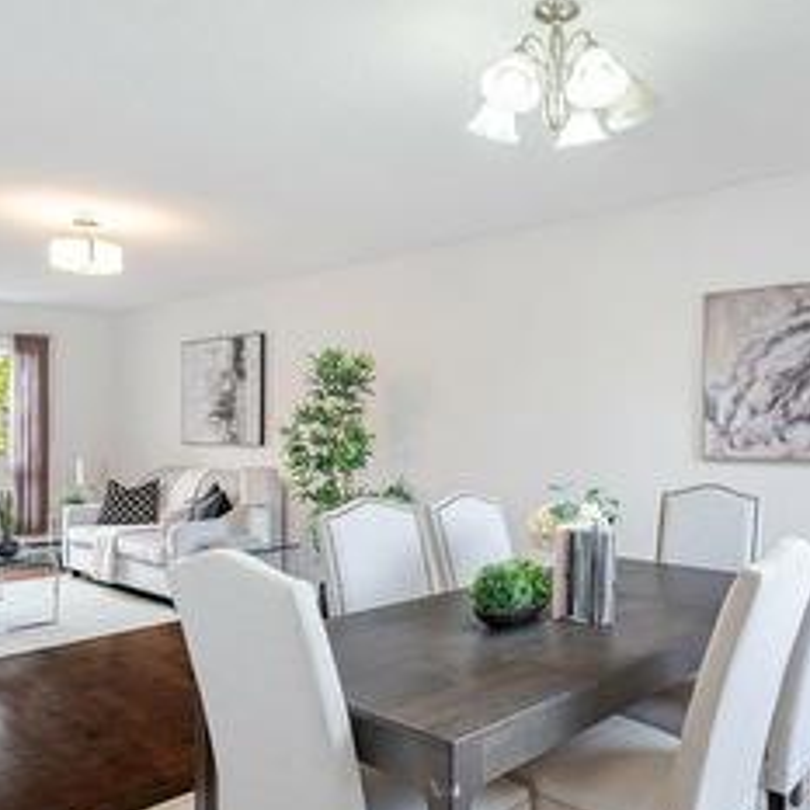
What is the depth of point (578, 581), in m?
2.098
